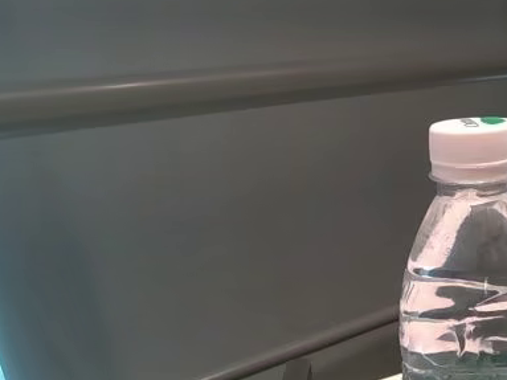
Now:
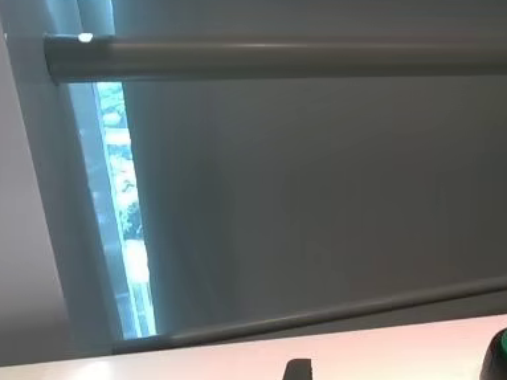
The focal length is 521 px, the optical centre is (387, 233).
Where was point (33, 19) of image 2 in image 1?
out of view
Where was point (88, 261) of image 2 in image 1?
out of view
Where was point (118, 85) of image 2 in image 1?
out of view
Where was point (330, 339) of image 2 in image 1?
out of view
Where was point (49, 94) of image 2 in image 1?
out of view
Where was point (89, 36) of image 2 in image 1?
out of view
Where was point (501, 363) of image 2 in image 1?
out of view
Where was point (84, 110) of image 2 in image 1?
out of view
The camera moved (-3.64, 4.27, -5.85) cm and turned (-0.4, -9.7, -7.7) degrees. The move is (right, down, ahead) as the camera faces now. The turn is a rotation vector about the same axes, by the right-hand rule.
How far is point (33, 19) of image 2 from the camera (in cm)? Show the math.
In image 1: out of view, so can't triangulate
Estimated depth: about 46.8 cm
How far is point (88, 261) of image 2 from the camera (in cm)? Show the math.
In image 1: out of view, so can't triangulate
Estimated depth: about 56.2 cm
